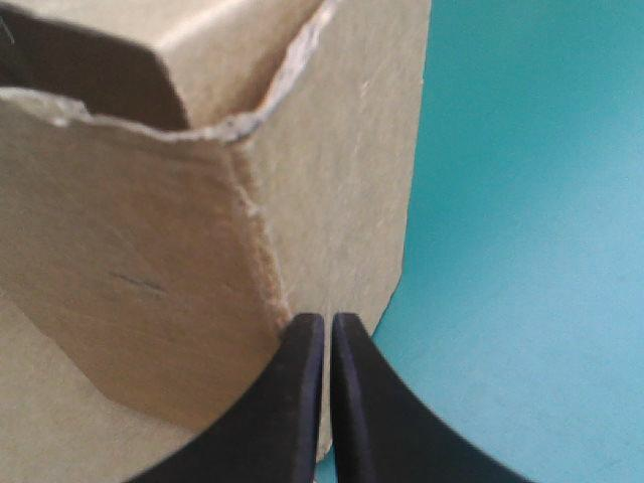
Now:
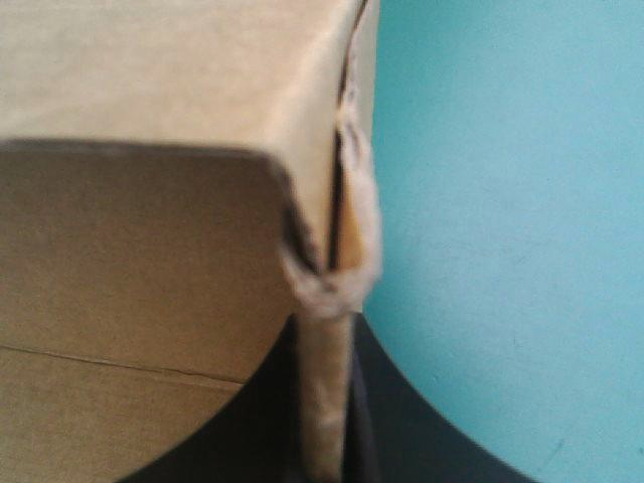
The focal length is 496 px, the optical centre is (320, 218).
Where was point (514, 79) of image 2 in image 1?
[640, 233]
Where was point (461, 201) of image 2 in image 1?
[541, 349]
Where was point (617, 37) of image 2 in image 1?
out of view
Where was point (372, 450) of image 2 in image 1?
on the gripper
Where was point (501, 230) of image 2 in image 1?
[585, 405]
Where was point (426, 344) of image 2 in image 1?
out of view
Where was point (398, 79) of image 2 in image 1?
[502, 189]
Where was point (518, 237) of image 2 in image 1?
[606, 422]
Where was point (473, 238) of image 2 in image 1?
[546, 402]
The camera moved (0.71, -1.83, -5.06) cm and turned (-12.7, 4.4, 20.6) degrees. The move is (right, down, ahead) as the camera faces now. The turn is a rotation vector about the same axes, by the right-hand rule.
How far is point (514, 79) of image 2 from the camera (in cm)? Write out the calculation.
Match in image 1: (640, 233)
Lens distortion: small
Without the rotation = (640, 233) rotated by (12.7, -4.4, -20.6) degrees = (567, 18)
Disparity in y = 18 - 79 = -61 px
Pixels from centre = 18 - 218 = -200 px
Depth = (focal length * move down - pixels from centre * move ahead) / disparity = (496 * (-1.83) - (-200) * (-5.06)) / (-61) = (-907.68 - 1012) / (-61) = -1919.68 / (-61) = 31.5 cm
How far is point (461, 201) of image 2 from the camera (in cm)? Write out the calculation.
Match in image 1: (541, 349)
Lens distortion: small
Without the rotation = (541, 349) rotated by (12.7, -4.4, -20.6) degrees = (505, 162)
Disparity in x = 505 - 461 = 44 px
Pixels from centre = 505 - 320 = 185 px
Depth = (focal length * move right - pixels from centre * move ahead) / disparity = (496 * 0.71 - 185 * (-5.06)) / 44 = (352.16 - (-936.1)) / 44 = 1288.26 / 44 = 29.3 cm
